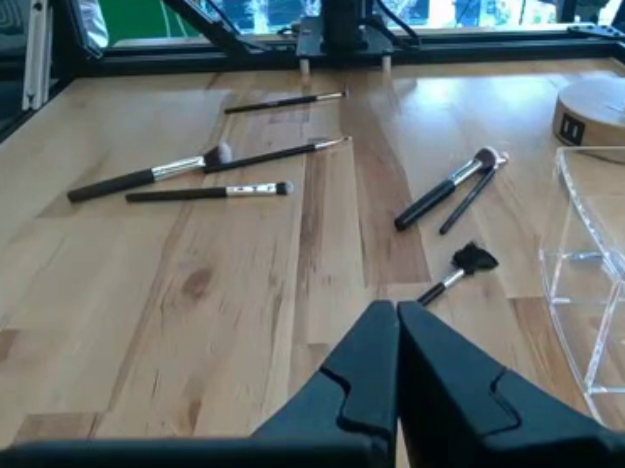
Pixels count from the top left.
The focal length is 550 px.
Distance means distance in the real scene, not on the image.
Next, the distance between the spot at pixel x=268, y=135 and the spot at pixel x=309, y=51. About 0.201 metres
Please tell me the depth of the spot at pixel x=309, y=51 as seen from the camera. About 0.698 metres
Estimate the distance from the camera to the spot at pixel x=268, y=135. About 0.554 metres
